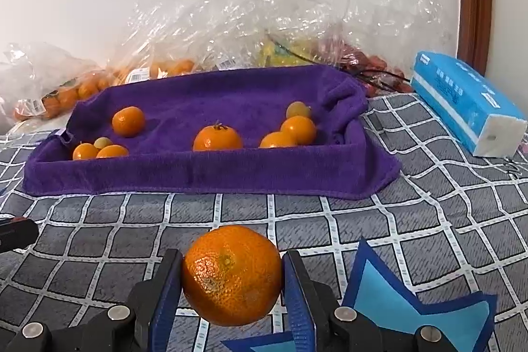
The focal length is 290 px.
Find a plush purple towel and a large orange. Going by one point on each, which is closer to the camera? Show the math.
Plush purple towel: pixel (344, 165), depth: about 21.7 cm
Large orange: pixel (232, 268), depth: about 10.3 cm
Depths: 10.3 < 21.7
Answer: large orange
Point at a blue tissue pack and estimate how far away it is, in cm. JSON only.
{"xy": [463, 111], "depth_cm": 23.4}
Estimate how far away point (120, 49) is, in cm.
45.8
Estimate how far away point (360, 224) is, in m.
0.19
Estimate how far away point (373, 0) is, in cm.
41.9
